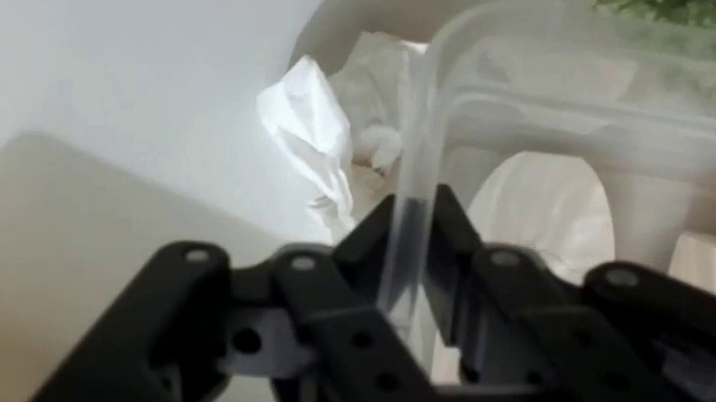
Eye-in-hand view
Compare the depth of point (471, 330) and point (16, 306). Which is farther? Point (16, 306)
what is distance of point (244, 61) to the camera
[centimeters] ~24.4 cm
How far away does point (350, 257) sit from the point where this was shot in centimeters? ~13.2 cm
From where this photo was taken, how far away is point (28, 273) in centimeters? ~24.9 cm
Tell me how far into the scene point (355, 77) sits, measured from the camera. [centimeters] ~23.8 cm
What is the distance between point (350, 257) and point (355, 77), measured point to point in centimeters? ~11.8 cm
the depth at point (602, 401) in centimeters? ~9.3 cm
